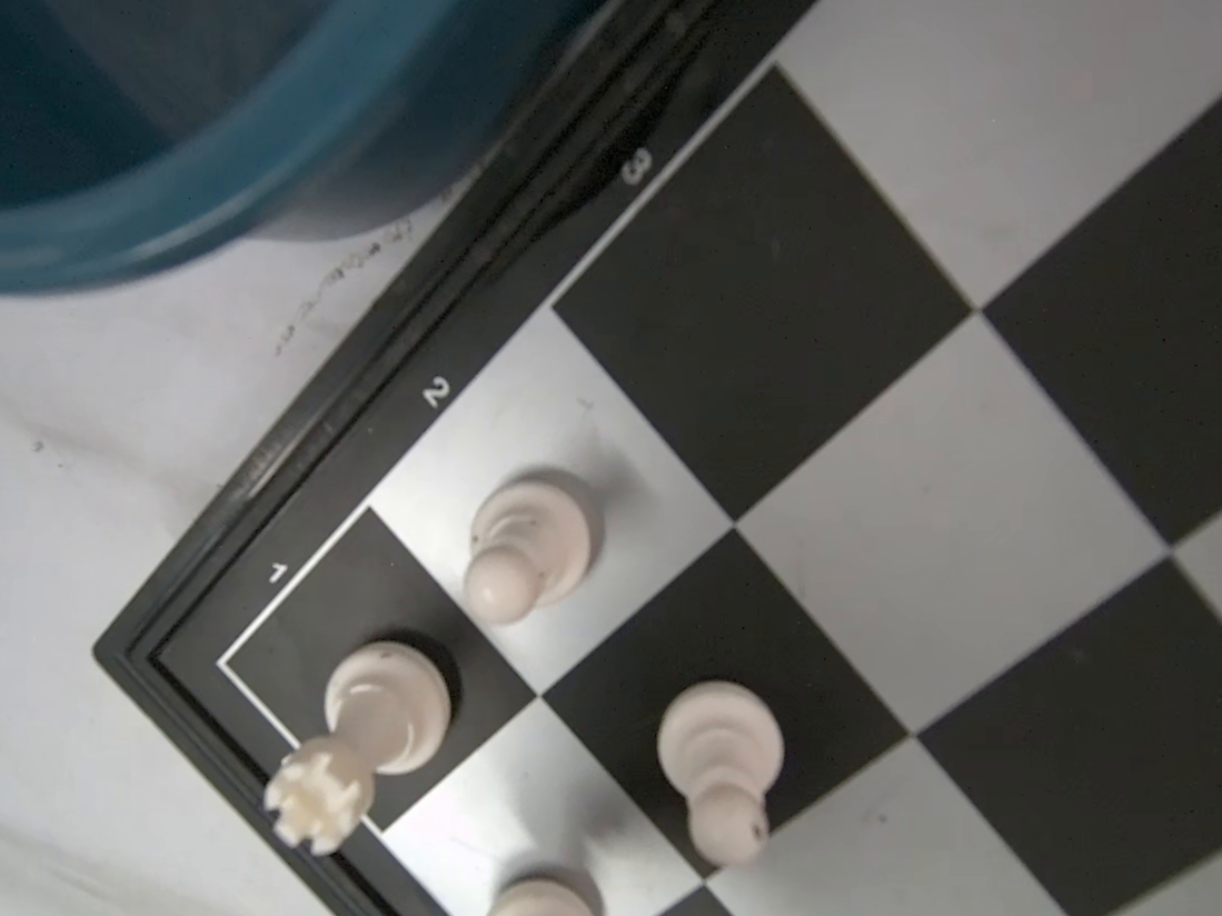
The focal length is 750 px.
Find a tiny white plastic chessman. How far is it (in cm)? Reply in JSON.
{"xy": [384, 706], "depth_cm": 10.1}
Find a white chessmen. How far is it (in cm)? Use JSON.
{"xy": [532, 516], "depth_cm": 9.4}
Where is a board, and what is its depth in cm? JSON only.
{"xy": [1021, 311], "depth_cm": 8.6}
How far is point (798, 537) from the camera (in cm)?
9.6
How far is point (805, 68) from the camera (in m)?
0.084
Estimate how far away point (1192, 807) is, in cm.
9.5
